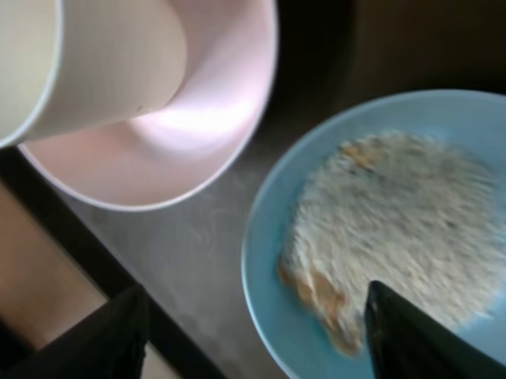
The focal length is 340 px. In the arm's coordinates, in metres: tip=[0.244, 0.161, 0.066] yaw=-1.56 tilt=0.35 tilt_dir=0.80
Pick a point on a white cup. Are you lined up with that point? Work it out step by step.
White cup: at (85, 63)
Where the gripper would land: (290, 230)
Gap right in the image ≈ -0.046 m
Gap up in the image ≈ 0.068 m
Image right, in the arm's axes = (cos(yaw), sin(yaw)) = (cos(-1.56), sin(-1.56)) = (0.011, -1.000)
Image up, in the arm's axes = (-sin(yaw), cos(yaw)) = (1.000, 0.011)
Move = gap right × image right + gap up × image up = -0.046 × (0.011, -1.000) + 0.068 × (1.000, 0.011) = (0.067, 0.047) m
Target = tip + move = (0.244, 0.161) + (0.067, 0.047) = (0.311, 0.208) m
Distance to move = √(0.067² + 0.047²) = 0.082 m
Lined up (within 0.02 m)? 0.082 ≥ 0.02, so no
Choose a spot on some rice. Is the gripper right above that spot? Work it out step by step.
Rice: at (402, 220)
Where the gripper would land: (290, 230)
Gap right in the image ≈ 0.051 m
Gap up in the image ≈ 0.009 m
Image right, in the arm's axes = (cos(yaw), sin(yaw)) = (cos(-1.56), sin(-1.56)) = (0.011, -1.000)
Image up, in the arm's axes = (-sin(yaw), cos(yaw)) = (1.000, 0.011)
Move = gap right × image right + gap up × image up = 0.051 × (0.011, -1.000) + 0.009 × (1.000, 0.011) = (0.010, -0.051) m
Target = tip + move = (0.244, 0.161) + (0.010, -0.051) = (0.254, 0.110) m
Distance to move = √(0.010² + (-0.051)²) = 0.052 m
Lined up (within 0.02 m)? 0.052 ≥ 0.02, so no
